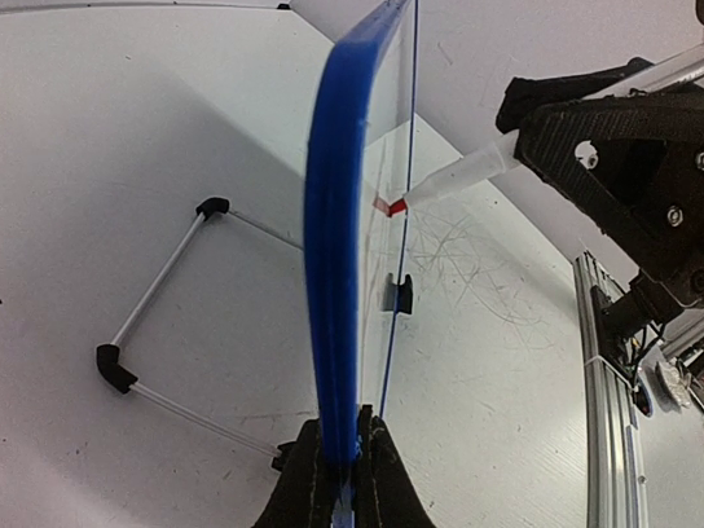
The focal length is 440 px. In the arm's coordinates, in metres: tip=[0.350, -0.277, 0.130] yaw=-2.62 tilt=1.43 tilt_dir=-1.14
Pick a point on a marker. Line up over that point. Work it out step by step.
Marker: pixel (489, 162)
Going straight down, the gripper lands at: (193, 519)
Error right in the picture ≈ 0.014 m
Error up in the picture ≈ 0.062 m
Picture right, in the arm's axes = (cos(yaw), sin(yaw)) = (cos(-2.62), sin(-2.62)) = (-0.867, -0.498)
Picture up, in the arm's axes = (-sin(yaw), cos(yaw)) = (0.498, -0.867)
Move = error right × picture right + error up × picture up = 0.014 × (-0.867, -0.498) + 0.062 × (0.498, -0.867) = (0.019, -0.061) m
New position = tip + move = (0.350, -0.277) + (0.019, -0.061) = (0.369, -0.338) m
Length of the move = √(0.019² + (-0.061)²) = 0.064 m
Lined up already (within 0.02 m)? 0.064 ≥ 0.02, so no
